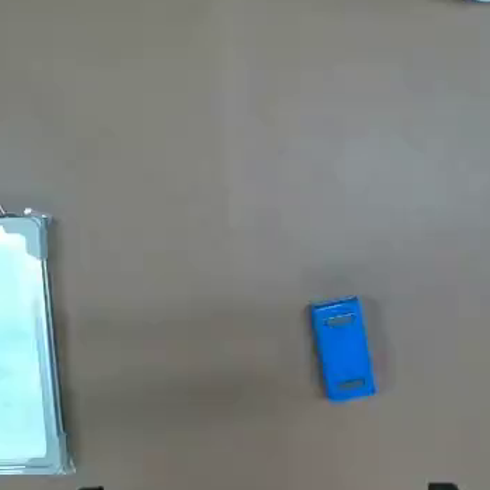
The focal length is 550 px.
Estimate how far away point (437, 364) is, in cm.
62.3
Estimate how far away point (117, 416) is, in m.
0.632
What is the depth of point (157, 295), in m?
0.615
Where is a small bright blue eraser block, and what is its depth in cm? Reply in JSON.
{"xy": [339, 326], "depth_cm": 58.5}
